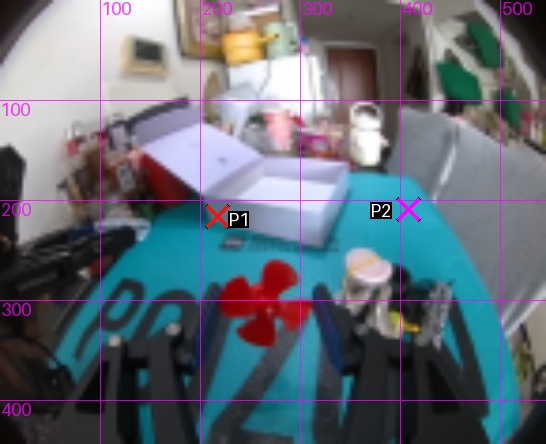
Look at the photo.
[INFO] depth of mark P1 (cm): 39
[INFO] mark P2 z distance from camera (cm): 34
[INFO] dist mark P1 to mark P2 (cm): 37
